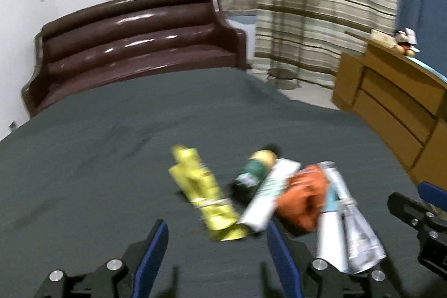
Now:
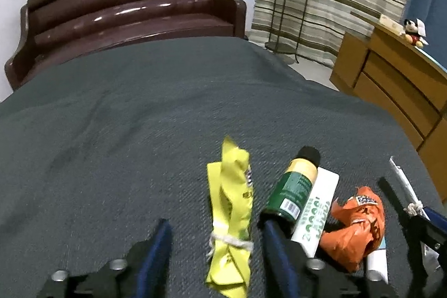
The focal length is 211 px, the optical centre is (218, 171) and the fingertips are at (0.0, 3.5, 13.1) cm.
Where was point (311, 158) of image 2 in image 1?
[272, 149]
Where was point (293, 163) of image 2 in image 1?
[256, 154]
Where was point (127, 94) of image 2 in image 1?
[135, 118]
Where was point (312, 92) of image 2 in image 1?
[288, 108]
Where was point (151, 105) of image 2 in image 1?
[153, 126]
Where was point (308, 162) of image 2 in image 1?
[268, 151]
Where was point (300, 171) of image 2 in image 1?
[257, 160]
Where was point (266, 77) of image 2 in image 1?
[250, 101]
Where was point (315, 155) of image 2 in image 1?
[276, 148]
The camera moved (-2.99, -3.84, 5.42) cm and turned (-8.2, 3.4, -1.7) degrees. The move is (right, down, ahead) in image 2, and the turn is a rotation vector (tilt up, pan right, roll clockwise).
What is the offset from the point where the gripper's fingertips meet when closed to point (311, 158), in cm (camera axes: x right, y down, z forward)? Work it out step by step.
Same point in image 1: (272, 149)
Lens distortion: too large to triangulate
Estimated depth: about 14.7 cm
Right of the camera: about 6.9 cm
Down from the camera: about -1.0 cm
From the fingertips = (right, down, depth) - fingertips = (6.9, -1.0, 14.7) - (0.0, 3.5, 13.1) = (6.9, -4.5, 1.6) cm
Between the fingers? no
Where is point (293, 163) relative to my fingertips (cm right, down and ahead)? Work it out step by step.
Same point in image 1: (256, 154)
Lens distortion: too large to triangulate
Estimated depth: about 14.5 cm
Right of the camera: about 5.4 cm
Down from the camera: about -0.6 cm
From the fingertips = (right, down, depth) - fingertips = (5.4, -0.6, 14.5) - (0.0, 3.5, 13.1) = (5.4, -4.1, 1.4) cm
Between the fingers? no
